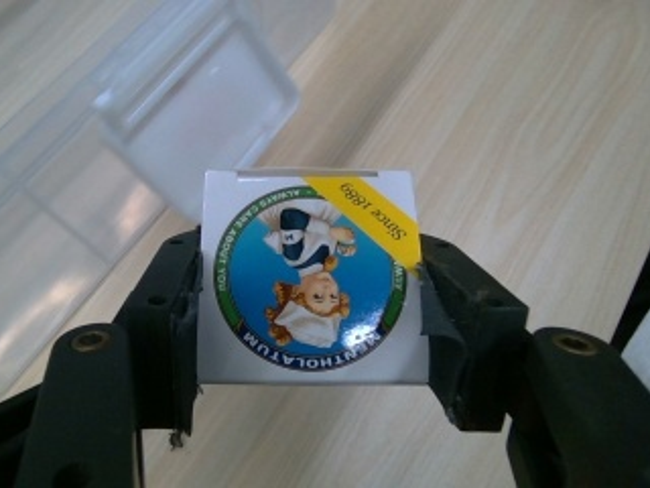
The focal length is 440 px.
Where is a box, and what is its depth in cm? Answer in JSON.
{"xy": [311, 297], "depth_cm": 7.7}
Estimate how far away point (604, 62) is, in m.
0.253
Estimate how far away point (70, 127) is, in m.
0.241
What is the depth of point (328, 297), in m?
0.077
